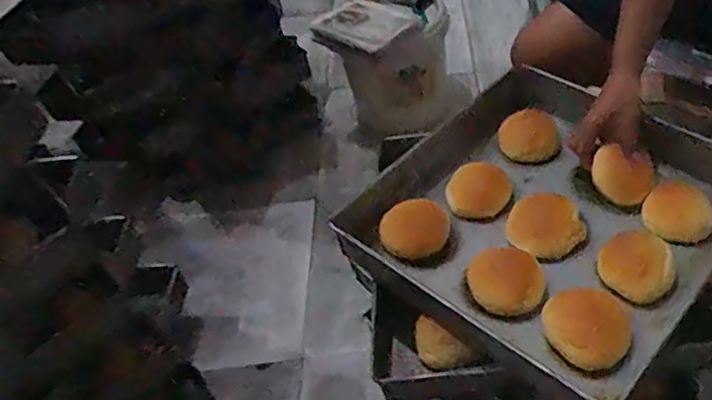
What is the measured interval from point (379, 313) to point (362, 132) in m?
0.758

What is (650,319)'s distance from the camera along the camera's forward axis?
2.203 ft

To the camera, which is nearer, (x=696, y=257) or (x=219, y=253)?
(x=696, y=257)

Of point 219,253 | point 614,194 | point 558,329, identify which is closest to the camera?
point 558,329

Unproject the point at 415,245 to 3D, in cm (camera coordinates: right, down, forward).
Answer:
(8.0, 6.0, 81.7)

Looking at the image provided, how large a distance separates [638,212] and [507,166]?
0.709 ft

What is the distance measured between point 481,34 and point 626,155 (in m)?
1.044

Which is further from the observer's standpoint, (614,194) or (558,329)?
(614,194)

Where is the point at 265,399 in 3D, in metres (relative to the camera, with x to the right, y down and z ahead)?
(-0.151, 0.349, 1.129)

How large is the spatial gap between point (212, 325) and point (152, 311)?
15.4cm

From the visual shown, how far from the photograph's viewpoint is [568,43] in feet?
3.489

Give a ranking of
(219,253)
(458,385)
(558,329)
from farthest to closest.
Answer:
(219,253)
(458,385)
(558,329)

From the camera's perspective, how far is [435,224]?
2.685 feet

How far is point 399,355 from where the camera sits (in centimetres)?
77.8

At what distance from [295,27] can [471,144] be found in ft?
3.443

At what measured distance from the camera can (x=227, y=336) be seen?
1.215 meters

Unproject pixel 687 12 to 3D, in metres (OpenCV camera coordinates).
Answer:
(0.508, -0.291, 0.889)

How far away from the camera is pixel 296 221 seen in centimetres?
140.8

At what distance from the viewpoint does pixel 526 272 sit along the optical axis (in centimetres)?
70.4

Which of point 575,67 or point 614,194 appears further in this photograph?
point 575,67

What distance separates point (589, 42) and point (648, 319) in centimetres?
59.7

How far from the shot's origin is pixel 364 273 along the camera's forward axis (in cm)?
82.1

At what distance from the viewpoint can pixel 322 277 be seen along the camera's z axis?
126.8 centimetres
